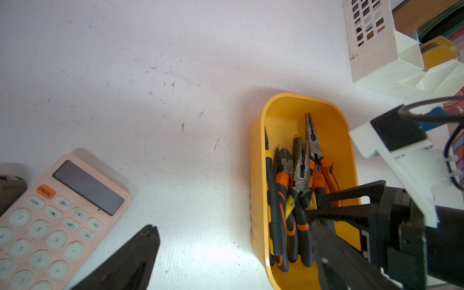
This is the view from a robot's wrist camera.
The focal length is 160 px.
**How far is the shallow yellow plastic storage box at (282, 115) beyond where the jaws currently end, along the gripper axis? (in cm)**
21.3 cm along the approach axis.

**How far off are the gripper fingertips from the pink calculator? (in cm)**
The gap is 19.6 cm.

**To get my fingers lined up with the shallow yellow plastic storage box, which way and how far do I move sideways? (in cm)**
About 9.0 cm right.

